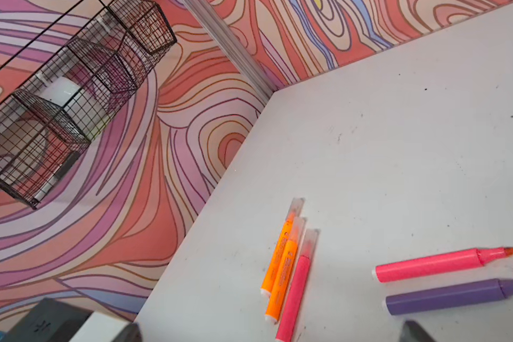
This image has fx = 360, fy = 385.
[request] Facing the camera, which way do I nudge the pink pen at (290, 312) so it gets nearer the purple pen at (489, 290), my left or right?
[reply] left
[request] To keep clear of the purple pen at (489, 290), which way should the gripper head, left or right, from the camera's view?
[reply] left
